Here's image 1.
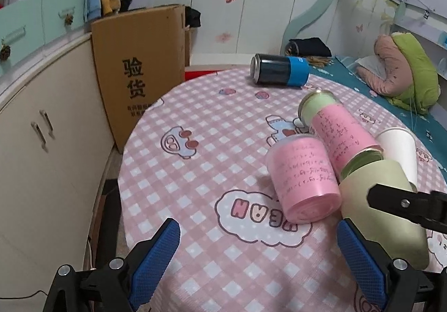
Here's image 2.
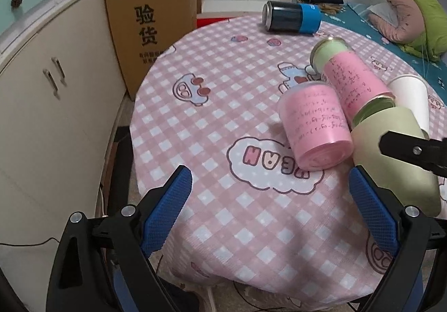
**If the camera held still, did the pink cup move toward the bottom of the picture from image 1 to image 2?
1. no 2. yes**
1

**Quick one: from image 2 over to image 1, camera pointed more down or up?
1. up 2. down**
1

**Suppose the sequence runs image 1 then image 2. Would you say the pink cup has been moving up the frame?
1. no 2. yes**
2

